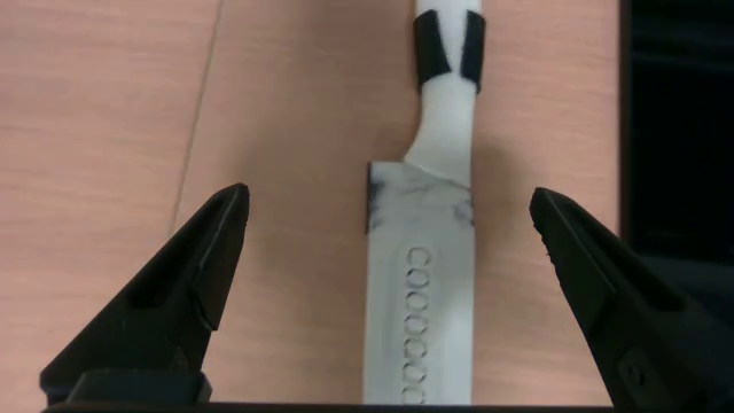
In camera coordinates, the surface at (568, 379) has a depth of 14.4 centimeters.
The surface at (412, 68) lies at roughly 17.3 centimeters from the camera.
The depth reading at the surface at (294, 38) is 17.7 centimeters.
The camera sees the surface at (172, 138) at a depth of 16.7 centimeters.
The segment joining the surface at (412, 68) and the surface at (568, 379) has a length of 14.7 centimeters.
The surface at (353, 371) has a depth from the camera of 14.5 centimeters.
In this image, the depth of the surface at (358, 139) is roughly 16.6 centimeters.
